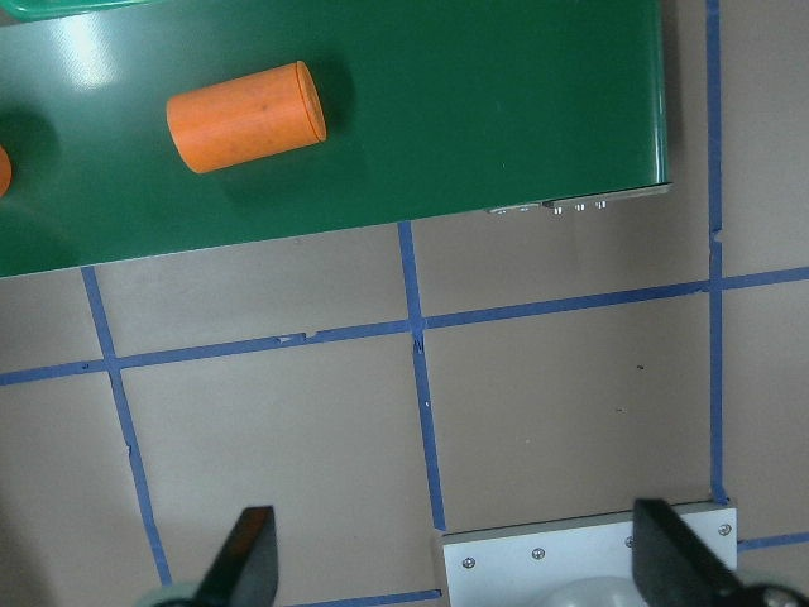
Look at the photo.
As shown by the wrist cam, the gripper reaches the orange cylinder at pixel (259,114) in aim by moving up.
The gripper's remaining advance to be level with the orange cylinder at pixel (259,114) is 0.193 m.
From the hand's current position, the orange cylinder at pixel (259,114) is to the left.
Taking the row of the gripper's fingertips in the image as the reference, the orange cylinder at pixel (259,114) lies above it.
